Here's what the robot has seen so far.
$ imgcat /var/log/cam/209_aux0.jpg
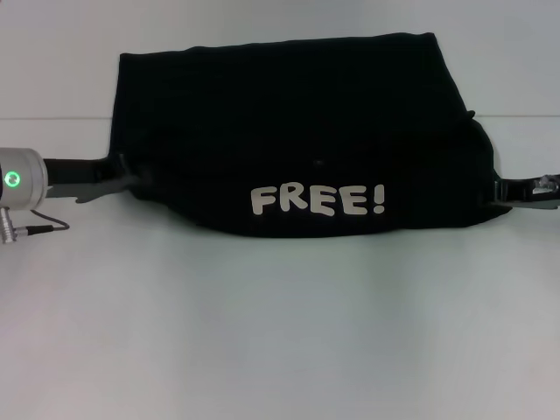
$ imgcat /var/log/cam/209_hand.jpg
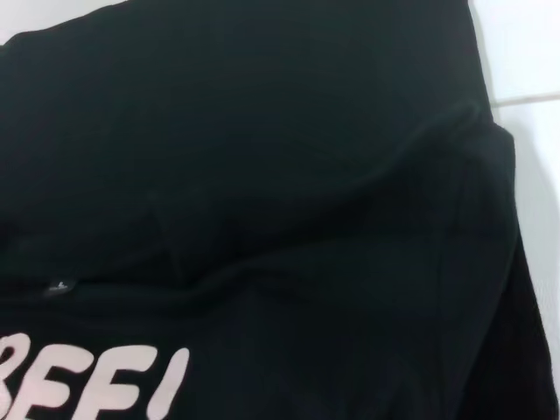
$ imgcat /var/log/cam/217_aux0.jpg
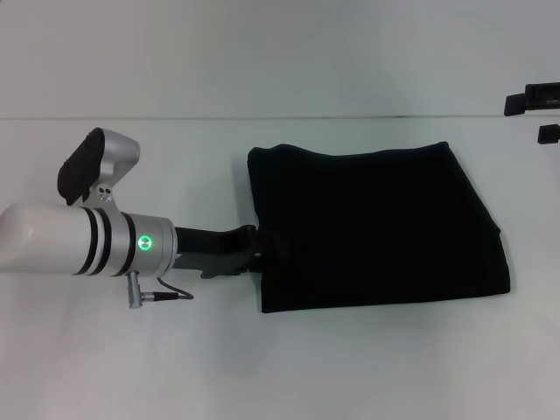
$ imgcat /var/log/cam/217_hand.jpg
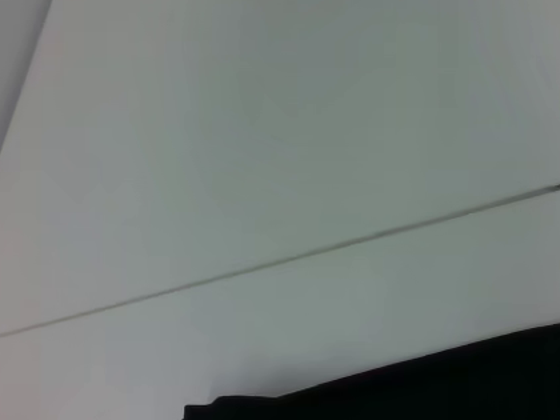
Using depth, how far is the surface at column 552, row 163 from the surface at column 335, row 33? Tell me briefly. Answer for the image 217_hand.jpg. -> Best guess: 24.0 centimetres.
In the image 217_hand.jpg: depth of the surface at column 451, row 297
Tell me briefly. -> Close to 42.6 centimetres.
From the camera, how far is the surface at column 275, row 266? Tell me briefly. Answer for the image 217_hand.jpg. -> Around 54.0 centimetres.
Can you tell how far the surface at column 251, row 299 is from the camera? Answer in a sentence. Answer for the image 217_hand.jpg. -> It's roughly 54.2 centimetres from the lens.
